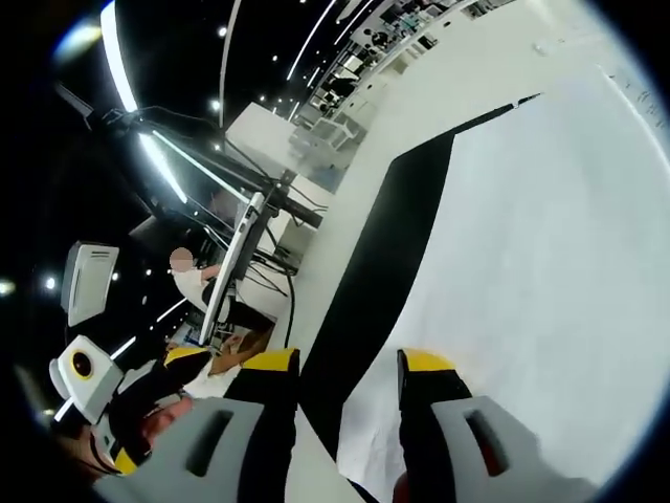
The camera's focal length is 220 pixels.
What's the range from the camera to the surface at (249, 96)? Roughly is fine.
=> 135 inches
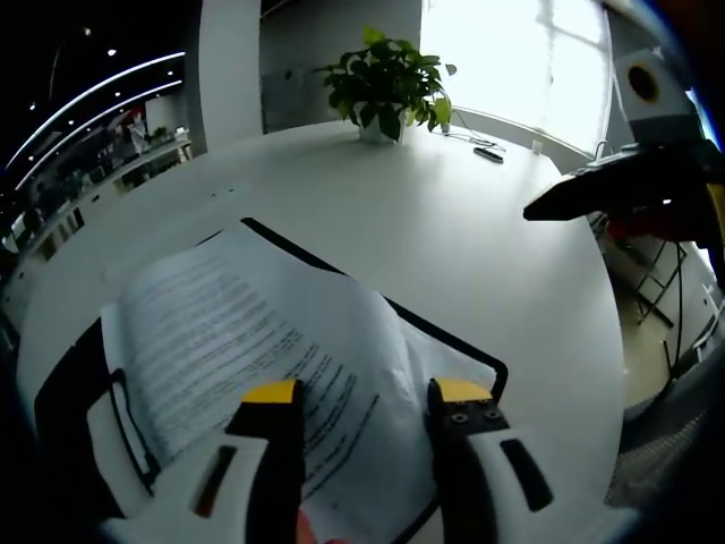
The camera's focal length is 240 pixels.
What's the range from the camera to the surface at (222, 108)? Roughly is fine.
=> 68 inches
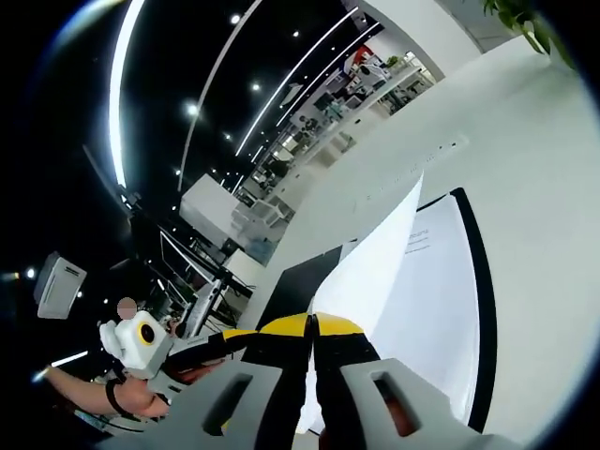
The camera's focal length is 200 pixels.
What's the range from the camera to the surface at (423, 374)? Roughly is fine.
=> 4 inches
